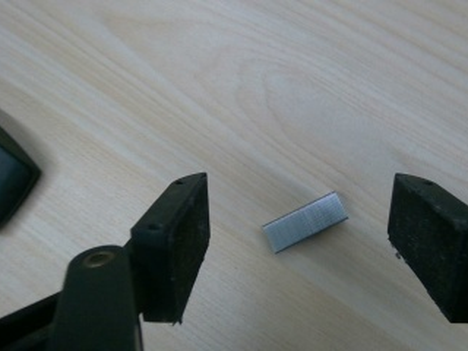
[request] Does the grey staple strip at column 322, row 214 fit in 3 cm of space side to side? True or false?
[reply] true
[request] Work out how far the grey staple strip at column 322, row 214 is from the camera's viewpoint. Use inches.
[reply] approx. 5.2 in
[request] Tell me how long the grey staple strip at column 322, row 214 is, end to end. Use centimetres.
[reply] approx. 3.3 cm
